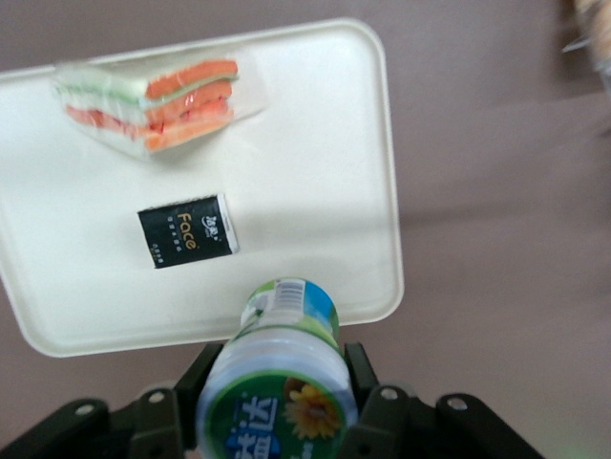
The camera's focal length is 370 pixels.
1. Mirror this picture across its horizontal midline: is the black Face packet at pixel x=189, y=231 now right or left of centre?
left
2. If someone looks at this photo as it is, which side, right or left, should they search for the black Face packet at pixel x=189, y=231?
left
